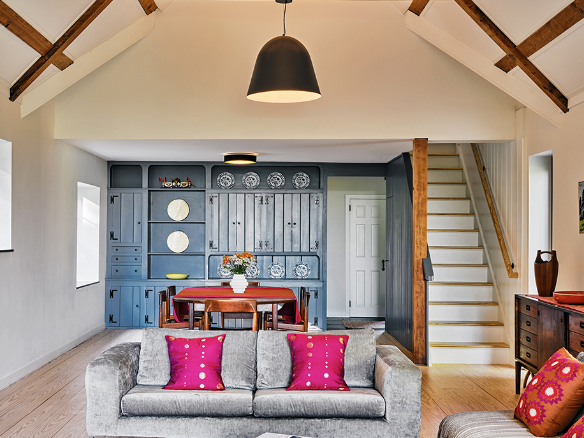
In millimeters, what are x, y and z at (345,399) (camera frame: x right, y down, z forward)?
(310, 1065, 4094)

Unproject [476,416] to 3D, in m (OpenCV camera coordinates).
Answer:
(0.93, 1.00, 3.54)

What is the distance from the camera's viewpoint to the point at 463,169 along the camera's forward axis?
939 cm

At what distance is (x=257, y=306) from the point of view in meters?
6.47

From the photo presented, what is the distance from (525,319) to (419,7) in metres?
3.29

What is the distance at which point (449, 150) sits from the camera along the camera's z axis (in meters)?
9.74

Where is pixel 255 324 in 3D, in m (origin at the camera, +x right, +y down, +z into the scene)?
(-0.32, 0.92, 6.00)

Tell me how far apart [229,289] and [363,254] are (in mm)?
4791

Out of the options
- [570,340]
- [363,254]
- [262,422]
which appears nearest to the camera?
[262,422]

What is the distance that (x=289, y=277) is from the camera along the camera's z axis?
1007 cm

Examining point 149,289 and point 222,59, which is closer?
point 222,59

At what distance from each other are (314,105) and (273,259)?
10.6 feet

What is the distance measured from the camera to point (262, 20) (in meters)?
7.41

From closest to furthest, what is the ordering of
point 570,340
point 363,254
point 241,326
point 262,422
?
point 262,422 < point 570,340 < point 241,326 < point 363,254

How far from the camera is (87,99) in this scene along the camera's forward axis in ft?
24.2

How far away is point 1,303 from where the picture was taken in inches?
233

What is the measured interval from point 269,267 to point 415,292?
9.85 ft

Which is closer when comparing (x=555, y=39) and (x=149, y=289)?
(x=555, y=39)

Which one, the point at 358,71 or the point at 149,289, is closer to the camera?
the point at 358,71

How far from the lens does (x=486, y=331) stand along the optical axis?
7937mm

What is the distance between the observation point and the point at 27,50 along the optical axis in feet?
18.6

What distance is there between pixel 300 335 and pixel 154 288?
566cm

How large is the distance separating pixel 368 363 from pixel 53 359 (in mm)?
4254
